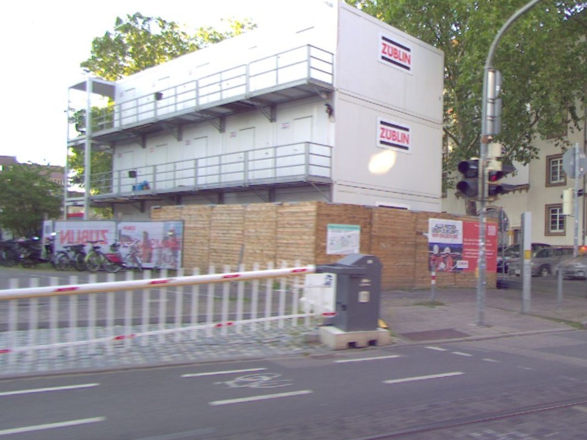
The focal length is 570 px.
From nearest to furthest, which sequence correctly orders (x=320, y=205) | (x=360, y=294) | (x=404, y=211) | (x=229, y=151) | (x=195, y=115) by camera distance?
(x=360, y=294), (x=320, y=205), (x=404, y=211), (x=229, y=151), (x=195, y=115)

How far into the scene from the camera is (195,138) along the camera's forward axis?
77.7 feet

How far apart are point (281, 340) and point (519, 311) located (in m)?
6.03

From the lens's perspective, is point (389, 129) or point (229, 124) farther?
point (229, 124)

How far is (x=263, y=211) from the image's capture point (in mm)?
18171

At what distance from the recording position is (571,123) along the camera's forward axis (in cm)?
3432

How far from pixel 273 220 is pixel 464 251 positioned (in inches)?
276

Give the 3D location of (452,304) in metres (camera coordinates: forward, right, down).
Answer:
(12.84, 3.73, 1.91)

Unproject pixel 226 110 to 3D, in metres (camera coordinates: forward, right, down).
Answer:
(22.31, -2.48, -4.01)

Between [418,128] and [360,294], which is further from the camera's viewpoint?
[418,128]

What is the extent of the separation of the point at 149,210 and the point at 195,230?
3085 millimetres

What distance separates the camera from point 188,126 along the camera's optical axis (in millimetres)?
24041

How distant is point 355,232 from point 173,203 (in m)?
8.52

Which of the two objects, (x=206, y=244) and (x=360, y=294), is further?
(x=206, y=244)

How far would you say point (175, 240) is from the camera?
72.6 feet

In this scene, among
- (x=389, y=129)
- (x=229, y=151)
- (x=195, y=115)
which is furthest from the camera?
(x=195, y=115)

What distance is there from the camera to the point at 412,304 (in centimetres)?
1284

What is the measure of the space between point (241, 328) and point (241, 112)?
1282cm

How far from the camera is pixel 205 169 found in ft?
75.6

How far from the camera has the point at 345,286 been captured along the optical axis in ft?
29.6

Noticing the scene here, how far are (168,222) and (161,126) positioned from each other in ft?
17.0

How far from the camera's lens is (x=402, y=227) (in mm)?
17957

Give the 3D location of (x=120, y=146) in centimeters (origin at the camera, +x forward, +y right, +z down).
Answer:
(2852, -805, -331)
